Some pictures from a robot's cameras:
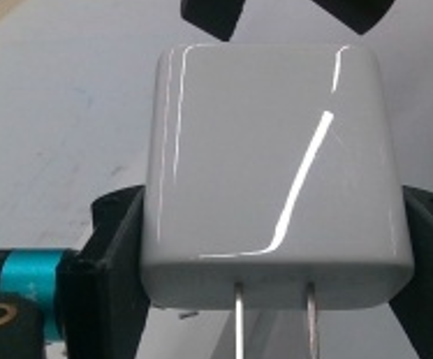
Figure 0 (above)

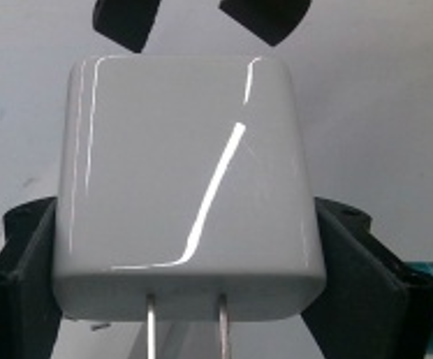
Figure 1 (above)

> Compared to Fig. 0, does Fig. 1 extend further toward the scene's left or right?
Right
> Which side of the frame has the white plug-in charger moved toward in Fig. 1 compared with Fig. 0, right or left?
Left
